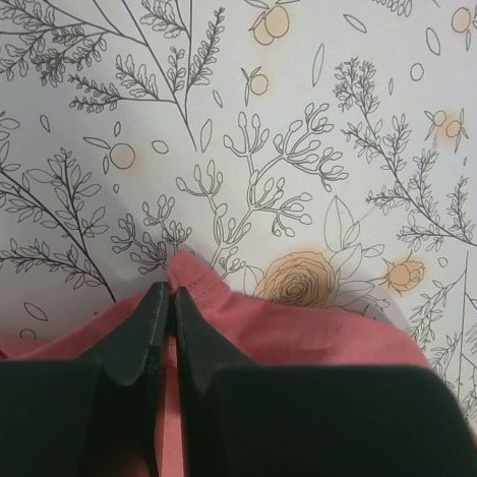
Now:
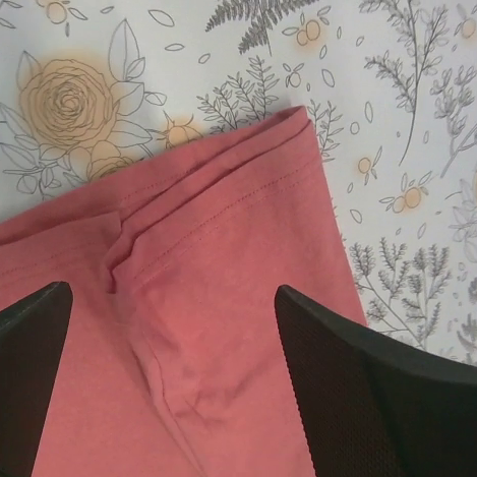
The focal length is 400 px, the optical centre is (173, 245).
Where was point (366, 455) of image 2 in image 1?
on the gripper
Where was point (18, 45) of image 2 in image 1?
out of view
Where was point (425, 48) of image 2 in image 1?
[69, 209]
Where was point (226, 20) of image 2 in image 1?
out of view
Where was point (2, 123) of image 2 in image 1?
out of view
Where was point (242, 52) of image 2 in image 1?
out of view
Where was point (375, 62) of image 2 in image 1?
[4, 258]
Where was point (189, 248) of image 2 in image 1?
out of view
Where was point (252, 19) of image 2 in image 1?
out of view
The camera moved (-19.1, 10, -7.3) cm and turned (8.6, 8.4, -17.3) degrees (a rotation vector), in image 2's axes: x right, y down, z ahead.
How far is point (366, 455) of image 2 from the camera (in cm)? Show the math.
In image 1: it moves with the camera, so can't triangulate
Estimated depth ≈ 7.9 cm
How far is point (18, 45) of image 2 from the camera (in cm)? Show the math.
In image 1: out of view, so can't triangulate
Estimated depth ≈ 16.9 cm
